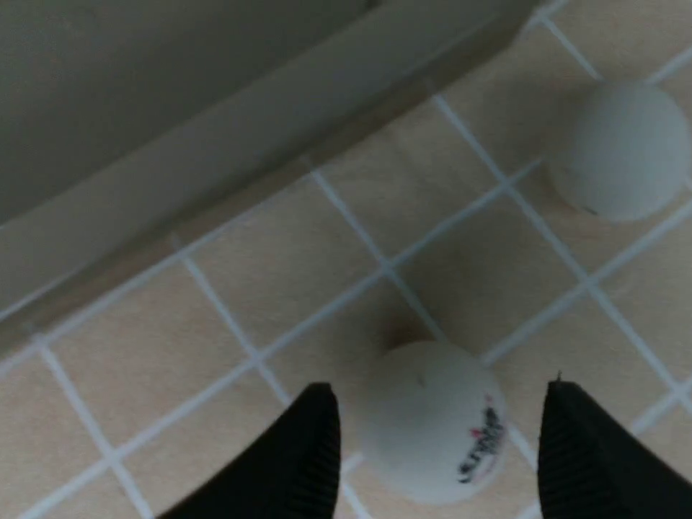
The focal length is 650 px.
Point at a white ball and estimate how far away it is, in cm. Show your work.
Position in the image: (433, 408)
Endpoints: (361, 419), (505, 427)
Apparent span = √((505 − 361)² + (427 − 419)²) = 144 px
Physical span ≈ 3.5 cm
Distance from the camera = focal length × physical span / apparent span = 650 × 3.5 / 144 = 15.8 cm
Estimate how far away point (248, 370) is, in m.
0.188
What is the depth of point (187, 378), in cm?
18.6
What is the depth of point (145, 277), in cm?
19.2
